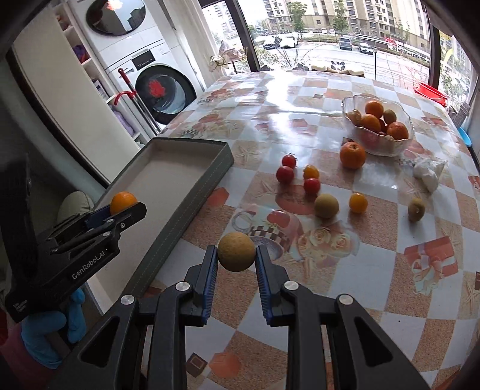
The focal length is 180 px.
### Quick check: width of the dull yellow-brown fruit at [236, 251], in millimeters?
24

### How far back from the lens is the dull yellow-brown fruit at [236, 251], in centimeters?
10.7

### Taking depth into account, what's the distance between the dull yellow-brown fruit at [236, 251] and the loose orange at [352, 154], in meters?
0.188

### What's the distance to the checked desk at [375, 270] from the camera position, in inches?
5.3

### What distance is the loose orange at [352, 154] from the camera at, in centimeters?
18.8

